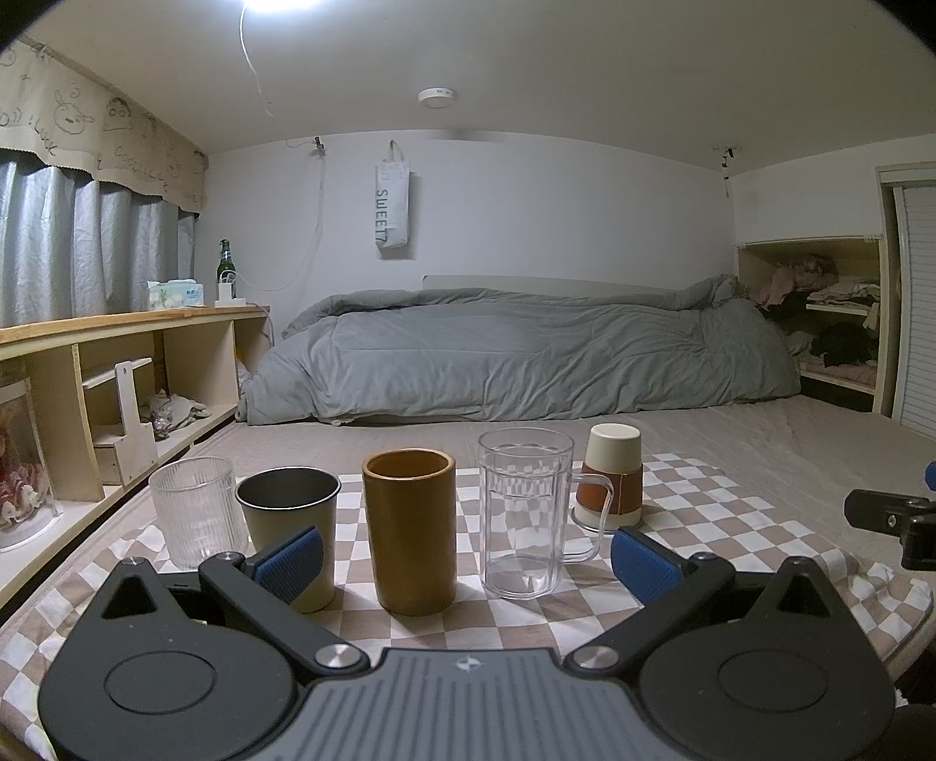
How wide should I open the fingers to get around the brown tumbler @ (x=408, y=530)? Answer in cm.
6.6 cm
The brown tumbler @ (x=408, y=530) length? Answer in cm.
13.6 cm
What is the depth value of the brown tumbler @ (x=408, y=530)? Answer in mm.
304 mm
